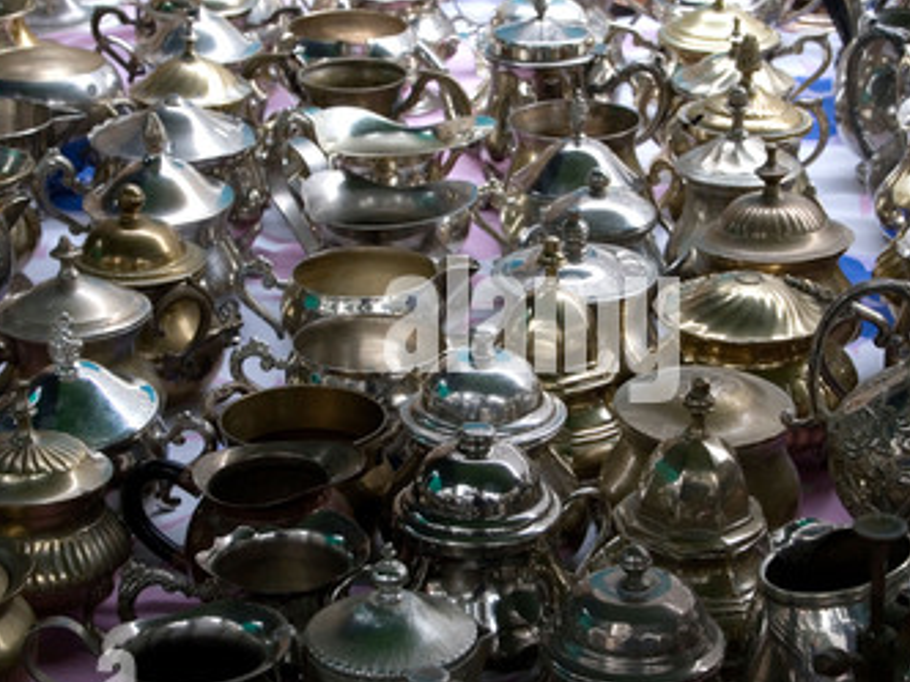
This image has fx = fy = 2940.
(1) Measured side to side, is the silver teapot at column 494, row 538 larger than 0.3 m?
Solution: No
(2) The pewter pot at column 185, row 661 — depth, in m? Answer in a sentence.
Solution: In camera coordinates, the pewter pot at column 185, row 661 has a depth of 1.484 m.
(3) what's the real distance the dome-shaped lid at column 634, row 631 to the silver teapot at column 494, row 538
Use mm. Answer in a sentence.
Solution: The segment joining the dome-shaped lid at column 634, row 631 and the silver teapot at column 494, row 538 has a length of 160 mm.
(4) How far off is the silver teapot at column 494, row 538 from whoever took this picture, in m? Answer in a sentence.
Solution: Looking through the camera, the silver teapot at column 494, row 538 is about 1.567 m away.
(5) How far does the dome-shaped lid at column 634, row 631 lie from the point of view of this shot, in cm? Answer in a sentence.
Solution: The distance between the lens and the dome-shaped lid at column 634, row 631 is 142.7 cm.
